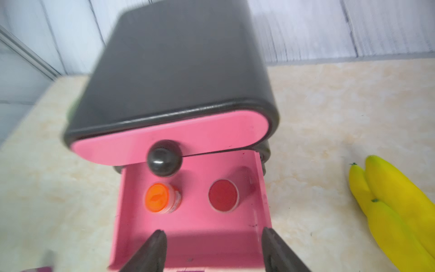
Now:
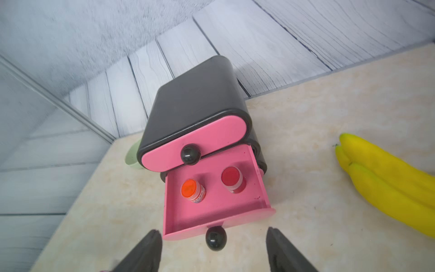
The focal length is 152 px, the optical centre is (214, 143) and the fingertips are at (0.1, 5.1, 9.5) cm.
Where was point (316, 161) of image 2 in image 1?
[322, 174]
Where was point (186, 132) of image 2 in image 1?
[162, 121]
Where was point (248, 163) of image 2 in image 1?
[252, 176]
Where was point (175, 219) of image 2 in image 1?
[133, 231]
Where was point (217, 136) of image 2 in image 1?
[215, 136]
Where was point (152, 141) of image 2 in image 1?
[94, 122]
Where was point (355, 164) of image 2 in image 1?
[382, 204]
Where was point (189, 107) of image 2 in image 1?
[173, 70]
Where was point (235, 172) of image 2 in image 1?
[230, 192]
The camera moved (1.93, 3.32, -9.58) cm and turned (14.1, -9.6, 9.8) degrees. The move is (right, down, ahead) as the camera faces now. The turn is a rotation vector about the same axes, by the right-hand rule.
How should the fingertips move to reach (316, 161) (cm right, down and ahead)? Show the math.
In image 1: (322, 174)
Lens distortion: small
With the camera's turn undone = (322, 174) rotated by (-14.1, 9.6, -9.8) degrees = (386, 198)
Shift in x = 386 - 316 = 70 px
Pixels from centre = 386 - 214 = 172 px
Depth = (focal length · move right - pixels from centre · move ahead) / shift = (152 · 1.93 - 172 · (-9.58)) / 70 = (293.36 - (-1647.76)) / 70 = 1941.12 / 70 = 27.7 cm
Right of the camera ≈ 18.6 cm
Down from the camera ≈ 3.1 cm
Offset = (right, down, depth) - fingertips = (18.6, 3.1, 27.7) - (0.1, 5.1, 9.5) = (18.5, -2.0, 18.2) cm
Between the fingers? no
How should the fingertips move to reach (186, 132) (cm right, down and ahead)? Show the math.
In image 1: (162, 121)
Lens distortion: small
With the camera's turn undone = (162, 121) rotated by (-14.1, 9.6, -9.8) degrees = (189, 165)
Shift in y = 165 - 132 = 33 px
Pixels from centre = 165 - 143 = 22 px
Depth = (focal length · move down - pixels from centre · move ahead) / shift = (152 · 3.32 - 22 · (-9.58)) / 33 = (504.64 - (-210.76)) / 33 = 715.4 / 33 = 21.7 cm
Right of the camera ≈ -4.0 cm
Down from the camera ≈ -1.4 cm
Offset = (right, down, depth) - fingertips = (-4.0, -1.4, 21.7) - (0.1, 5.1, 9.5) = (-4.1, -6.5, 12.2) cm
Between the fingers? no
